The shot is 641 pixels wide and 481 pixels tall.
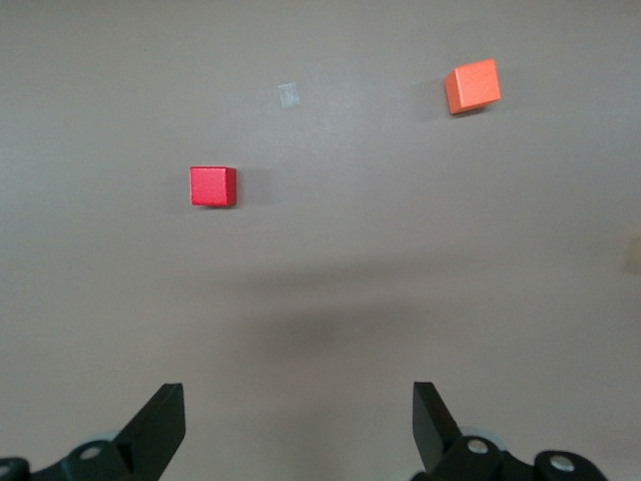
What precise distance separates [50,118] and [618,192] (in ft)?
2.585

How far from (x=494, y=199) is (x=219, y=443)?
54.4cm

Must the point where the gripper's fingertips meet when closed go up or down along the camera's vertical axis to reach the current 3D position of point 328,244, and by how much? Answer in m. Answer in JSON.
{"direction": "up", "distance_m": 0.064}

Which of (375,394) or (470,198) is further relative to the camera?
(375,394)

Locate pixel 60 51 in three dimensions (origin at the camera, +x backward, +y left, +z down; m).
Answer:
(-0.517, 0.354, -0.260)

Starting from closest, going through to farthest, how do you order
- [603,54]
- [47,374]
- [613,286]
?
1. [603,54]
2. [613,286]
3. [47,374]

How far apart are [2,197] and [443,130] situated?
2.049 feet

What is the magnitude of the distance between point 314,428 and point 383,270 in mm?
265

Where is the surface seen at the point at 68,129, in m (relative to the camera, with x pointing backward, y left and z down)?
(-0.532, 0.353, -0.159)

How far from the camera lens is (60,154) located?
537mm

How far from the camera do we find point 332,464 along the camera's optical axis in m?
0.596

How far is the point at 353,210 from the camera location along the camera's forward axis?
0.540 m

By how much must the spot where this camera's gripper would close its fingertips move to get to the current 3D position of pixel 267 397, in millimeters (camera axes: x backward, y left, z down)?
(-418, 74, 167)

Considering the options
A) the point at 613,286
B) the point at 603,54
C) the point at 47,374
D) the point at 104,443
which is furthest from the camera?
the point at 47,374

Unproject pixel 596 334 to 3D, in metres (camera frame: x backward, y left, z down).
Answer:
(-0.557, -0.395, 0.129)

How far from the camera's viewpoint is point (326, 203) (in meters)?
0.539

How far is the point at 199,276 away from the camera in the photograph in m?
0.558

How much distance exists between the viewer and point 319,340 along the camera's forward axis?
0.567 meters

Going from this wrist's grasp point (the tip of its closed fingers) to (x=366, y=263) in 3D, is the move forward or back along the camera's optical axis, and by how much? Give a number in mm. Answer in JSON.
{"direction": "forward", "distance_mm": 385}

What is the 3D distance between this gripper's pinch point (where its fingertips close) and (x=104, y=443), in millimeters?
76

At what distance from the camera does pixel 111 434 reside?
23.47 inches

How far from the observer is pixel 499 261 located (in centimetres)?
54.5

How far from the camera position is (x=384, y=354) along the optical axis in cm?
56.8

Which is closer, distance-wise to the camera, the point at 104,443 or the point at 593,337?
the point at 104,443

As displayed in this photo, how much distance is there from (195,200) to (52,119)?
240 mm

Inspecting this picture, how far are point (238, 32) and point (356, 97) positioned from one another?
177 mm

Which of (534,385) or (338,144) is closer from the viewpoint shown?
(338,144)
